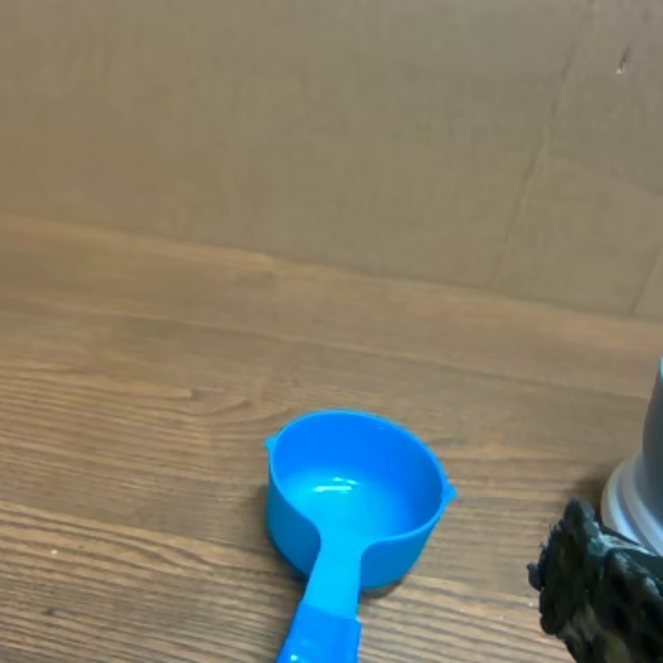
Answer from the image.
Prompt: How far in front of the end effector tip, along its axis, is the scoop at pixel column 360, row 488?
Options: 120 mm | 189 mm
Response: 189 mm

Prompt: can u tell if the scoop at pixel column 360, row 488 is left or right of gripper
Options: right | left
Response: right

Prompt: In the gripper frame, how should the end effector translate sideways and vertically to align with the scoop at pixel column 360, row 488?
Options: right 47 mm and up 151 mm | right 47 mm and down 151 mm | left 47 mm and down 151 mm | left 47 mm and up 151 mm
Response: right 47 mm and down 151 mm

